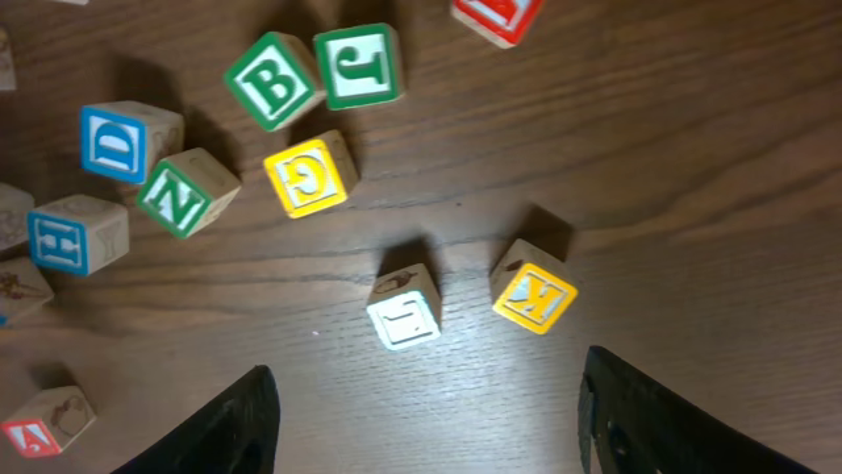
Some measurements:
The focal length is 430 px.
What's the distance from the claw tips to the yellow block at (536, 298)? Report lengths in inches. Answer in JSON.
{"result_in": 4.9}
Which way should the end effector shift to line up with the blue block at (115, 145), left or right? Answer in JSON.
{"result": "left"}
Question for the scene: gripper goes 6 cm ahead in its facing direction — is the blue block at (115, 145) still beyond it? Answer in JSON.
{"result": true}
